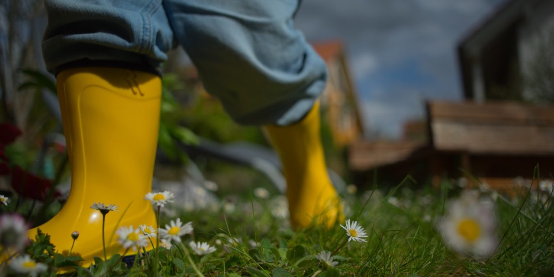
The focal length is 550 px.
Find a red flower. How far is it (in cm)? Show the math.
Location: (31, 185)
Edge pixels: (11, 176), (57, 197)
Size in the image = sqrt((57 - 11)^2 + (197 - 176)^2) = 51 px
Actual size ≈ 5.6 cm
Depth = focal length * actual size / size in the image = 550 * 5.6 / 51 = 60.4 cm
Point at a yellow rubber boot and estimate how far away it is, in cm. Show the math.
Location: (105, 155)
Edge pixels: (87, 265), (118, 69)
Size in the image = sqrt((118 - 87)^2 + (265 - 69)^2) = 198 px
Actual size ≈ 19.7 cm
Depth = focal length * actual size / size in the image = 550 * 19.7 / 198 = 54.7 cm
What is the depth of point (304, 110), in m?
0.70
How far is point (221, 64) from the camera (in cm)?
62.4
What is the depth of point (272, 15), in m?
0.62
